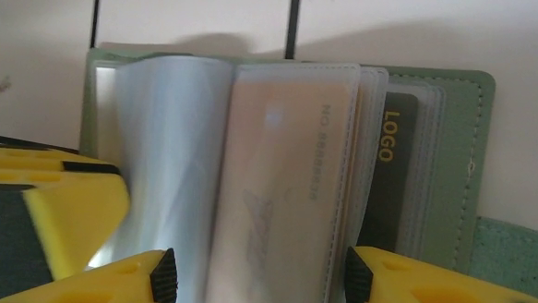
- Compared with the right side of the image, does the left side show less or more of the black card at pixel (388, 176)?
= less
- If a robot misplaced the tan credit card at pixel (280, 185) onto the black card at pixel (388, 176)'s location, which direction in the image fixes it, right or left?
= left
